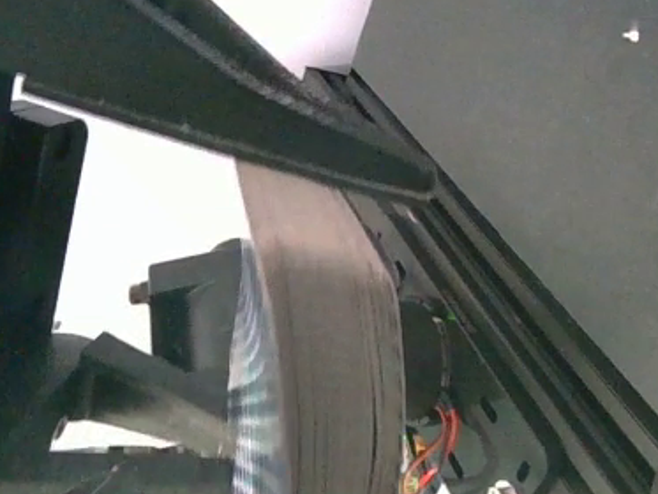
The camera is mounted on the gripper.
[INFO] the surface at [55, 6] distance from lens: 88 mm
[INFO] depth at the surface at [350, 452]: 78 mm
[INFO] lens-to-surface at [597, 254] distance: 280 mm
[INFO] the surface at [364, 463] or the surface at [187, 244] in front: the surface at [364, 463]
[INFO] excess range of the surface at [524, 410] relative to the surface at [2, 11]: 213 mm
